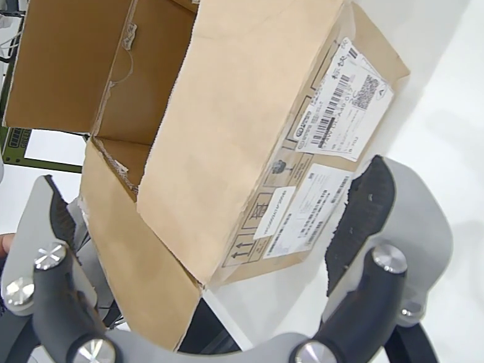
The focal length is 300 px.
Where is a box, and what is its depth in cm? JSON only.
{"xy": [228, 83], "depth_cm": 23.3}
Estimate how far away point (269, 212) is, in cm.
24.1
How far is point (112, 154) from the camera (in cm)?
40.1
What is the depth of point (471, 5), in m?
0.250
